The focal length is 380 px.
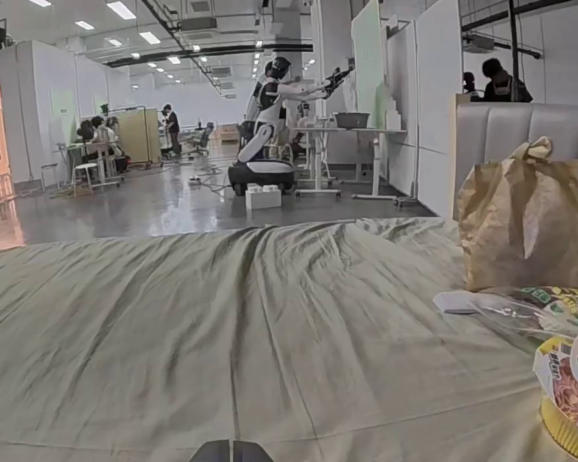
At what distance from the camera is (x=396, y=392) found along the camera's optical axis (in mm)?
389

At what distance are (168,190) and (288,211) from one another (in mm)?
2141

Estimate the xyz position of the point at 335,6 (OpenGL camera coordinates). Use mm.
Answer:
(809, 3492, -5285)

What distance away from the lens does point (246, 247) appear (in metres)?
0.87

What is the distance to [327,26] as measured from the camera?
534.6cm

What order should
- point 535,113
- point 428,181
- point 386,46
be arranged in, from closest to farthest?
1. point 535,113
2. point 428,181
3. point 386,46

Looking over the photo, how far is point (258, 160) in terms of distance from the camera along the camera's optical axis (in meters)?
4.16

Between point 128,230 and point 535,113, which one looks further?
point 128,230

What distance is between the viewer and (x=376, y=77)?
3.77 m

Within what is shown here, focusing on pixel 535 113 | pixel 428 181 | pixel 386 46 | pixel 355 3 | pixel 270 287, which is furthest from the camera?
pixel 355 3

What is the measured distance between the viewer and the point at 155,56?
6586mm

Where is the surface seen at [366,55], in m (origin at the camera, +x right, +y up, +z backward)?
(0.917, 2.005, -4.024)

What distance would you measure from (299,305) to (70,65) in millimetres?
8021

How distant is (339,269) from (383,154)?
4019mm

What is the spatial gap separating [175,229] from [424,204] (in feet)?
7.32

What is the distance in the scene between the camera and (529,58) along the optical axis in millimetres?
6734

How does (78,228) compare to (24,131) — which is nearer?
(78,228)

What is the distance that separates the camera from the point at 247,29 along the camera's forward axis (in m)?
6.95

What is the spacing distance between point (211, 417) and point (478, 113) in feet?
3.22

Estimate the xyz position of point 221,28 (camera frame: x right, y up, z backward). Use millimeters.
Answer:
(-1206, 4111, -6880)

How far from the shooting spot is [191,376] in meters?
0.41

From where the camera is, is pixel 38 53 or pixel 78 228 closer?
pixel 78 228

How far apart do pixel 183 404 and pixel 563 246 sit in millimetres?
611
